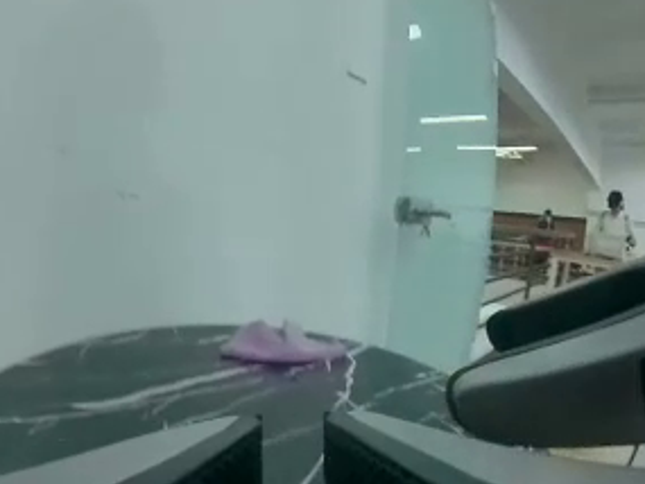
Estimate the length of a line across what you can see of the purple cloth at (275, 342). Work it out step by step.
Actual span ≈ 23.2 cm
Opposite edges: (227, 342), (340, 342)
Span in pixels = 340 - 227 = 113 px
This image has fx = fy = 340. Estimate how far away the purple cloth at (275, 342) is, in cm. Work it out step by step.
Distance = focal length × actual span / span in pixels = 340 × 23.2 / 113 = 69.8 cm
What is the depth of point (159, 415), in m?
0.413
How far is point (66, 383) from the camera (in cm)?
44.8
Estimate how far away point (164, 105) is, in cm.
67.6
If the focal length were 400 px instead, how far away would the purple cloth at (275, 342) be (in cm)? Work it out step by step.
Distance = focal length × actual span / span in pixels = 400 × 23.2 / 113 = 82.1 cm
